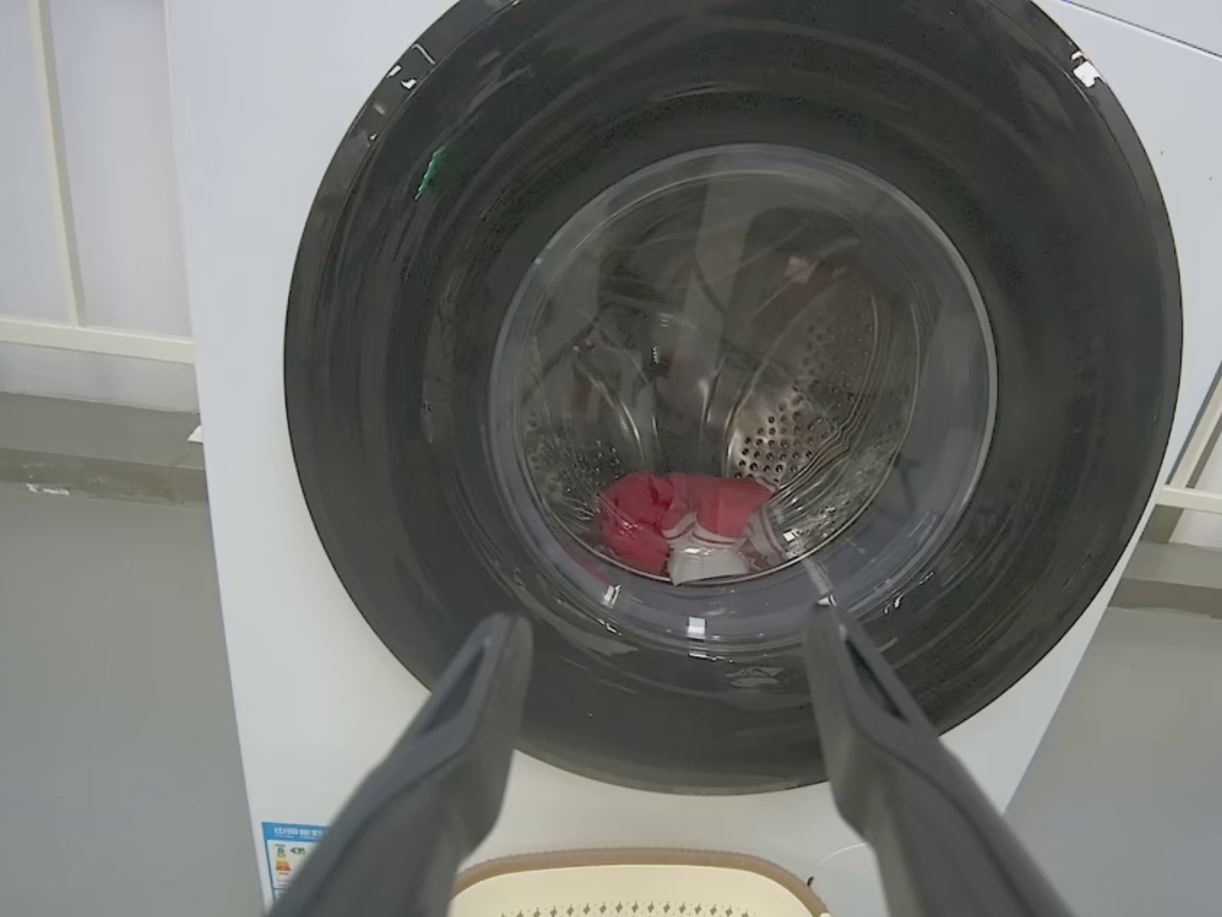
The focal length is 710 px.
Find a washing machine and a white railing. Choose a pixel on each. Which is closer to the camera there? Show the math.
Washing machine: at (718, 299), depth ≈ 43.6 cm
White railing: at (29, 328), depth ≈ 92.3 cm
Comparison: 43.6 < 92.3
Closer to the camera: washing machine
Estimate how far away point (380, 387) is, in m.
0.35
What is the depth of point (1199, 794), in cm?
88.5
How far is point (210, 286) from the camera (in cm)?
33.5
